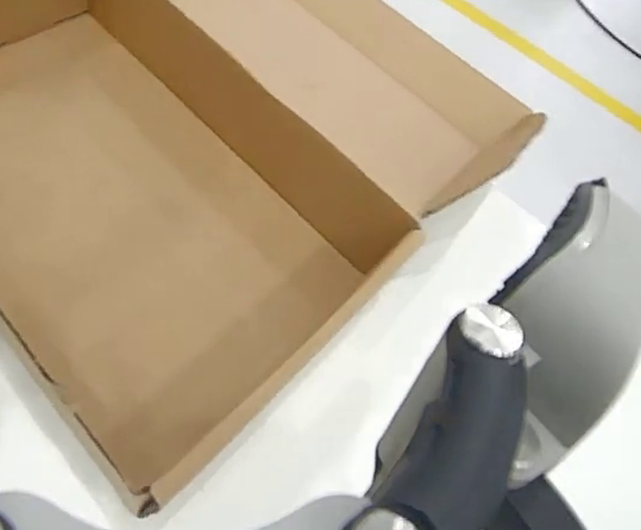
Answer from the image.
Find the distance between the spot at pixel (102, 353) and the spot at pixel (75, 8). [cm] 28.0cm.
Estimate the extra distance from the camera to the spot at pixel (102, 353) compared with the spot at pixel (586, 347). [cm] 21.8cm.
Need depth of the spot at pixel (75, 8) from the camera. [cm] 40.8cm.
Depth reading at the spot at pixel (557, 481) (cm)? 39.0cm.
Is the spot at pixel (375, 181) nearer than 23cm to the camera or not? No.
What depth does the camera see the spot at pixel (253, 51) at (cm)? 39.2cm.
How far is the spot at pixel (98, 200) from the spot at pixel (375, 181) (cm)? 17.9cm.
